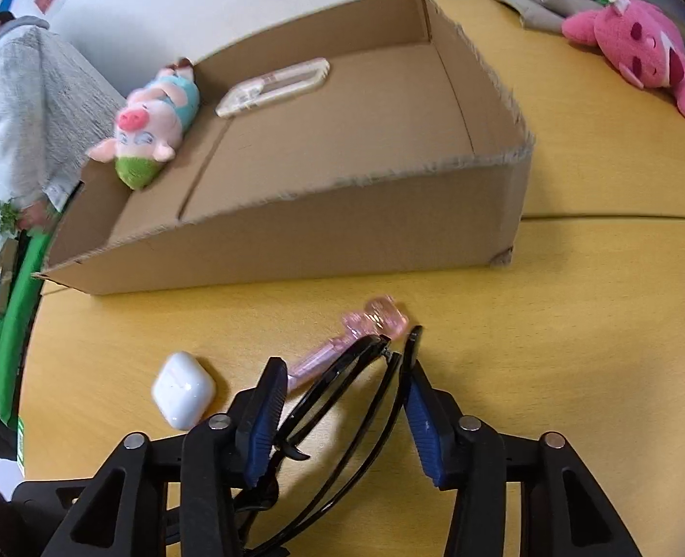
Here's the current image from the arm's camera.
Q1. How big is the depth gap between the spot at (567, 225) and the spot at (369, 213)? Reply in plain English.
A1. 3.4 cm farther.

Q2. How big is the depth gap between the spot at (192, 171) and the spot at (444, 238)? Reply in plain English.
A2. 17.5 cm farther.

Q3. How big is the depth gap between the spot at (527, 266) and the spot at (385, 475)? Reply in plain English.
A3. 2.3 cm farther.

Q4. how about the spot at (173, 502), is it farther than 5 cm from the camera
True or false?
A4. true

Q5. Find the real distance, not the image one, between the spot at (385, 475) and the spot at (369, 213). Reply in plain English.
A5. 11.8 cm or so.

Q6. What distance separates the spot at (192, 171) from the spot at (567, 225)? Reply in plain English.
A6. 35.8 cm or so.

